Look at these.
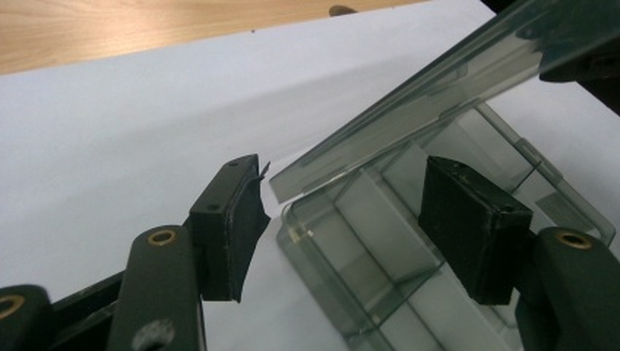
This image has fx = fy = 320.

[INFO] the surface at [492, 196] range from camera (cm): 7.6
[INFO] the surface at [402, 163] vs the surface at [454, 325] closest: surface at [454, 325]
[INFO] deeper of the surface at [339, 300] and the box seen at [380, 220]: box seen at [380, 220]
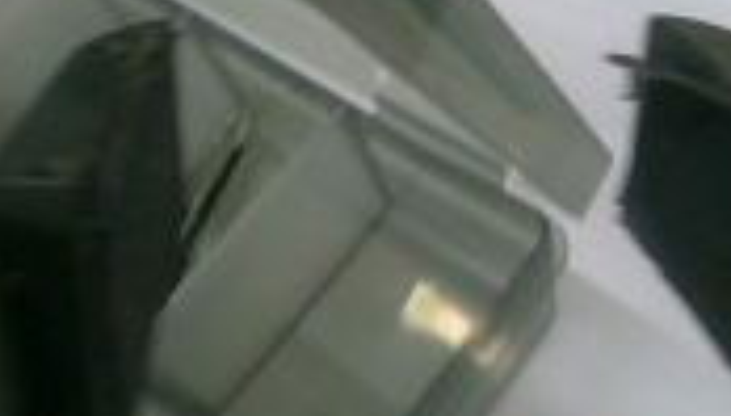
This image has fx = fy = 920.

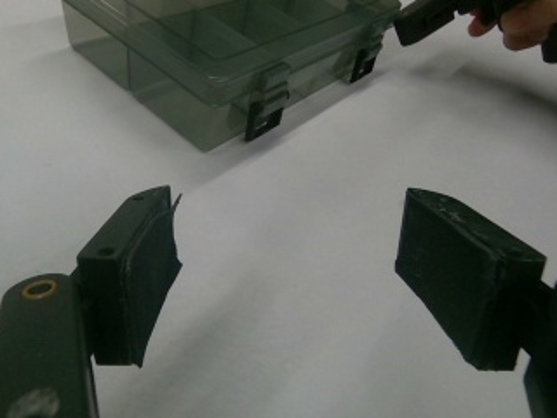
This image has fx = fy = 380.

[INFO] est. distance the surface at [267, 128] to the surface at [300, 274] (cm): 8.7
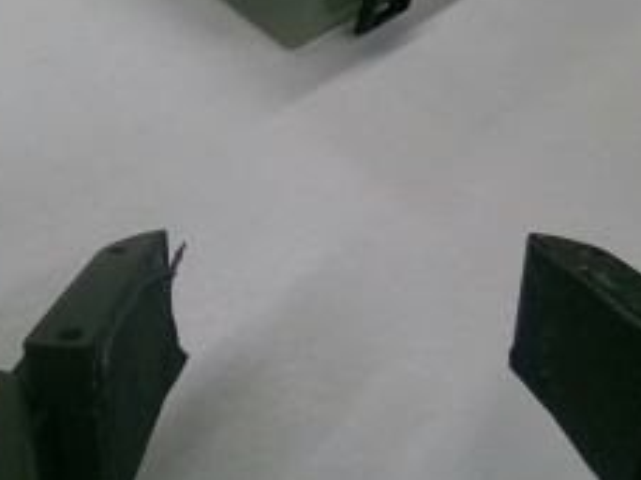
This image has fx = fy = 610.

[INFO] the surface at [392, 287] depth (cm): 16.0
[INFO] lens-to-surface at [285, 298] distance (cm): 14.9
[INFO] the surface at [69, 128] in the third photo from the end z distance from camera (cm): 8.1
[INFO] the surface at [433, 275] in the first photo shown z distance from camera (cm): 16.0
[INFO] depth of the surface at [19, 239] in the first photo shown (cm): 14.6
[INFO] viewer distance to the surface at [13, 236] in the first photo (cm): 14.6
